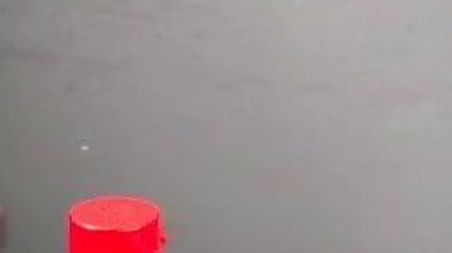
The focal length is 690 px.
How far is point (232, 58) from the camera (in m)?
0.736
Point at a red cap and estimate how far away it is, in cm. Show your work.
Position in the image: (117, 239)
Endpoints: (70, 246), (161, 246)
Span in pixels = 161 − 70 = 91 px
Real span ≈ 2.7 cm
Distance = focal length × real span / span in pixels = 690 × 2.7 / 91 = 20.5 cm
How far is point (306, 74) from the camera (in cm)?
72.0
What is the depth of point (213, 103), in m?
0.757
